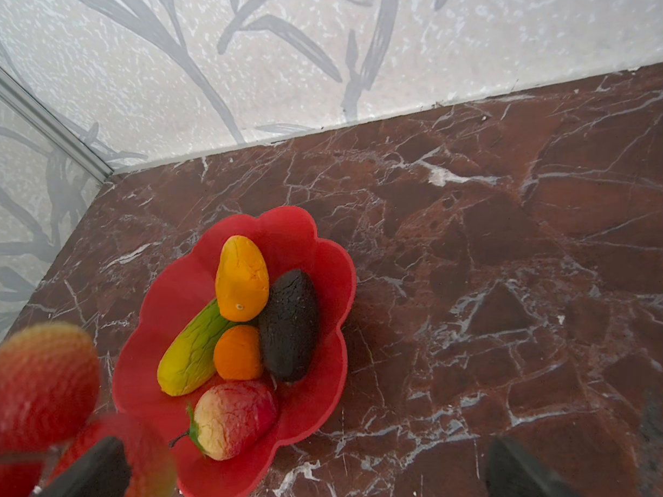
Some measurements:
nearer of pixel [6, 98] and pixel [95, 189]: pixel [6, 98]
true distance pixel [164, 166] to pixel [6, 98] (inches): 12.3
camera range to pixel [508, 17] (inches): 14.9
